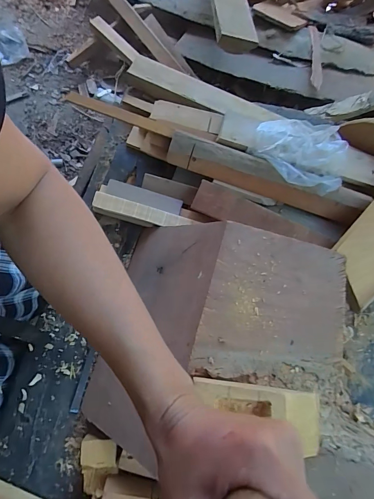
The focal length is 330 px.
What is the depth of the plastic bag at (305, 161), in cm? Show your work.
Endpoints: (252, 149), (348, 149)
True size ~ 16.3 cm
Apparent size = 348 - 252 = 96 px
Depth = focal length * true size / apparent size = 330 * 16.3 / 96 = 56.0 cm
